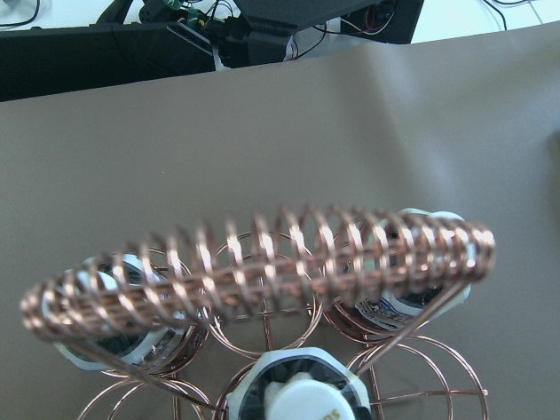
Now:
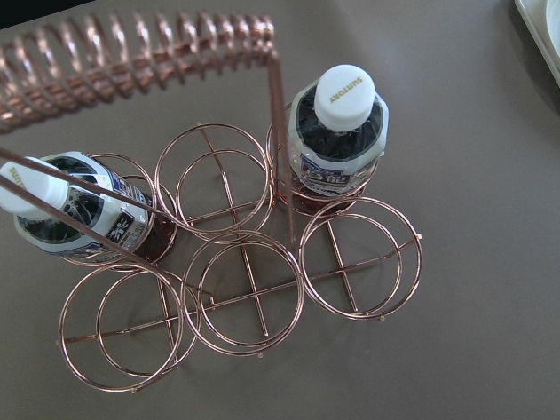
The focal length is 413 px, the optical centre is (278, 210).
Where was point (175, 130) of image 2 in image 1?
[214, 221]
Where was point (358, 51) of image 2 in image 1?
[409, 164]
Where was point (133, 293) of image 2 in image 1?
[143, 396]
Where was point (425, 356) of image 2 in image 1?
out of view
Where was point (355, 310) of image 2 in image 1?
out of view
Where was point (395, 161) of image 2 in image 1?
hidden
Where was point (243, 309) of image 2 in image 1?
out of view
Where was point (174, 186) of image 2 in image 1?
hidden
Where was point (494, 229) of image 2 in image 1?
[547, 375]
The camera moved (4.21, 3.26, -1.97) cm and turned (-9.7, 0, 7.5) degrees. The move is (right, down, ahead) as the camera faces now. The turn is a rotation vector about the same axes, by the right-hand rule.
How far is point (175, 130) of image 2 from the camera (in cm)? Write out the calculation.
In image 1: (214, 221)
Lens distortion: small
Without the rotation = (214, 221) rotated by (9.7, 0, -7.5) degrees = (211, 159)
Shift in x = 211 - 175 = 36 px
Pixels from centre = 211 - 278 = -67 px
Depth = (focal length × move right - pixels from centre × move ahead) / shift = (413 × 4.21 - (-67) × (-1.97)) / 36 = (1738.73 - 131.99) / 36 = 1606.74 / 36 = 44.6 cm
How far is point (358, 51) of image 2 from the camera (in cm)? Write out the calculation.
In image 1: (409, 164)
Lens distortion: small
Without the rotation = (409, 164) rotated by (9.7, 0, -7.5) degrees = (402, 74)
Shift in x = 402 - 358 = 44 px
Pixels from centre = 402 - 278 = 124 px
Depth = (focal length × move right - pixels from centre × move ahead) / shift = (413 × 4.21 - 124 × (-1.97)) / 44 = (1738.73 - (-244.28)) / 44 = 1983.01 / 44 = 45.1 cm
